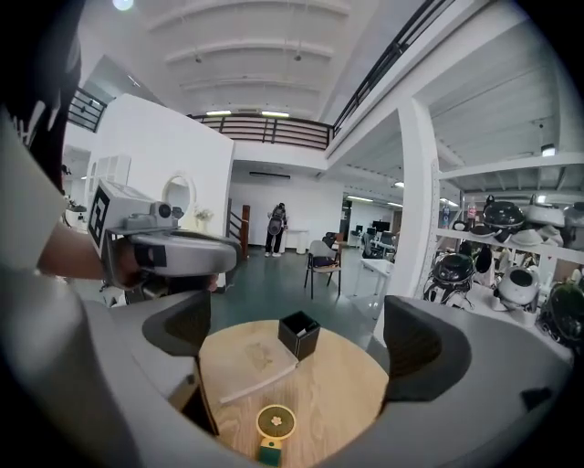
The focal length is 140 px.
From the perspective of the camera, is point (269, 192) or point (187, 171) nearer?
point (187, 171)

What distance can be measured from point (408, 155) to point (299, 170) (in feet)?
10.578

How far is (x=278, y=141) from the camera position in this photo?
9.988ft

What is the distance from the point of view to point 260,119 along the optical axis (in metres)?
2.924

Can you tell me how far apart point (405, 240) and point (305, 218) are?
3492 millimetres

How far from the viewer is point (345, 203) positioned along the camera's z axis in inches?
198.64

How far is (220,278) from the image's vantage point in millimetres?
1763

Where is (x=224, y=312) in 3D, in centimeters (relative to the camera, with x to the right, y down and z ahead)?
(-80.2, 97.1, 140.9)

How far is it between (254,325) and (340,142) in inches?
115.85

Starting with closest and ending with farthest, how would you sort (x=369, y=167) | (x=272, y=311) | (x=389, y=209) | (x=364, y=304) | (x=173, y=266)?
(x=173, y=266) → (x=272, y=311) → (x=364, y=304) → (x=369, y=167) → (x=389, y=209)

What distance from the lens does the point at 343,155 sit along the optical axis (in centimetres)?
232.0

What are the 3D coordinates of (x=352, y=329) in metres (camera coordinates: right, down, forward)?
(0.684, 1.136, 1.317)

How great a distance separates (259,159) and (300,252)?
295.9cm

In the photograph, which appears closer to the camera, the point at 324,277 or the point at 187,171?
the point at 187,171

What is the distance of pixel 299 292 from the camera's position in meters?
2.072

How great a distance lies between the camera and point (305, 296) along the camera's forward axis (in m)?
1.984

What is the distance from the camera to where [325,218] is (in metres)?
4.460

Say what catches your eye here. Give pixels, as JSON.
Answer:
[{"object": "round wooden table", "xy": [347, 384]}, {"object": "pale flat mat", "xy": [246, 361]}, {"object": "small yellow fan", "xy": [275, 424]}]
